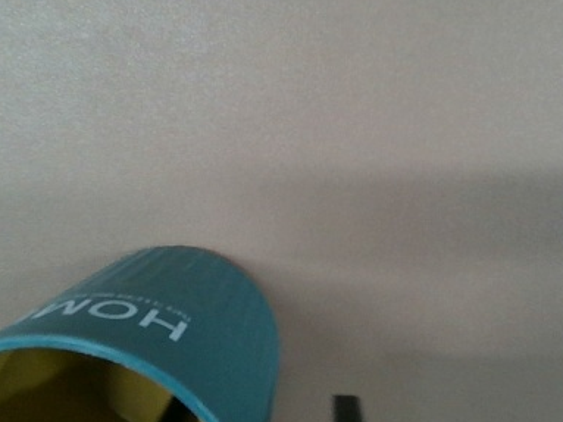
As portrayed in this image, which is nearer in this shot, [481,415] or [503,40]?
[503,40]

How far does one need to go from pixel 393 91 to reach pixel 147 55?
0.085 meters

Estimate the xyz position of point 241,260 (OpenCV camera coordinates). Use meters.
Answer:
(-0.014, 0.018, 0.207)

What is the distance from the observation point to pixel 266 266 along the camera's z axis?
20.7 cm

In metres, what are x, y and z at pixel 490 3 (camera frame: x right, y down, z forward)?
(0.069, -0.069, 0.186)

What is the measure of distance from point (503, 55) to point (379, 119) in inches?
1.83

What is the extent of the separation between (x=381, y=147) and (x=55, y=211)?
119 millimetres

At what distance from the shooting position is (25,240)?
212 millimetres

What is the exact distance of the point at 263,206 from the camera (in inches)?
8.00

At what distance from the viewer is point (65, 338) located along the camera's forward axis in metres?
0.116

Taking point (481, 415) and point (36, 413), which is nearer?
point (36, 413)

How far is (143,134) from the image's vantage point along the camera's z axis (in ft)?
0.664

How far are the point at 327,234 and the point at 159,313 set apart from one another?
0.262 ft

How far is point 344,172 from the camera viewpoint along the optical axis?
0.199 meters

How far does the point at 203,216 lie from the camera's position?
0.206 meters

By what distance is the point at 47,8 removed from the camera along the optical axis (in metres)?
0.198

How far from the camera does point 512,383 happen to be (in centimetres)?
20.7

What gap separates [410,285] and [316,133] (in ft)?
0.211

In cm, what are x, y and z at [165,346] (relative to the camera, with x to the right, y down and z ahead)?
(-2.5, 3.0, 12.6)

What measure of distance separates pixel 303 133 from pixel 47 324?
0.352 feet
